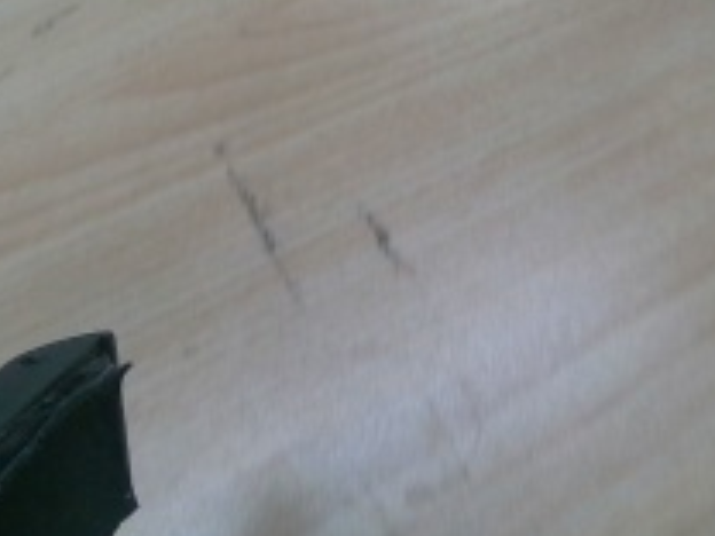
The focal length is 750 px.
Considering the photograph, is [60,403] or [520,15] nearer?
[60,403]

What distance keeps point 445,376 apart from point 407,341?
0.010 m

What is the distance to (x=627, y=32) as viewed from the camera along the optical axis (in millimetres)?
172

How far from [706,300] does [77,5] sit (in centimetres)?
15.8

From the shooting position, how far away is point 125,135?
169 mm

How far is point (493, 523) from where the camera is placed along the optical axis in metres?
0.130

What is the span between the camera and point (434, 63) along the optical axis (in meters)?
0.171

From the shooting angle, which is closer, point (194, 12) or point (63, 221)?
point (63, 221)

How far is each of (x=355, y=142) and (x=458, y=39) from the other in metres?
0.036

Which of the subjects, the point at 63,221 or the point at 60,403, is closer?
the point at 60,403

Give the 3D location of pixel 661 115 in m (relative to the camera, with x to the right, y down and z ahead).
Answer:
(0.066, -0.033, 0.163)

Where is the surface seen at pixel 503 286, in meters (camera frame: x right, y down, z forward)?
(0.029, 0.004, 0.149)

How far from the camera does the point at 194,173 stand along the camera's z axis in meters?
0.164

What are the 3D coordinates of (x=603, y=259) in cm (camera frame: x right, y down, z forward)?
(5.0, -0.2, 15.0)

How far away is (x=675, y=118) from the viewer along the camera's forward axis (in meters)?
0.162

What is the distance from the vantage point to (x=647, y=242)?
0.151 m

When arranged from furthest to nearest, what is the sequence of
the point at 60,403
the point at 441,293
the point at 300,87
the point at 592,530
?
the point at 300,87 → the point at 441,293 → the point at 592,530 → the point at 60,403

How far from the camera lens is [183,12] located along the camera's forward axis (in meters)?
0.182

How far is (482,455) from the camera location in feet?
0.444

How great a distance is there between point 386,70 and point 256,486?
0.096m

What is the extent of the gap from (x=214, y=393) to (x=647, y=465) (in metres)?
0.082

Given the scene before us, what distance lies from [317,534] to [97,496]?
5.7 centimetres

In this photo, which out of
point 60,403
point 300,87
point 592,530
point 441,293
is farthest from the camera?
point 300,87
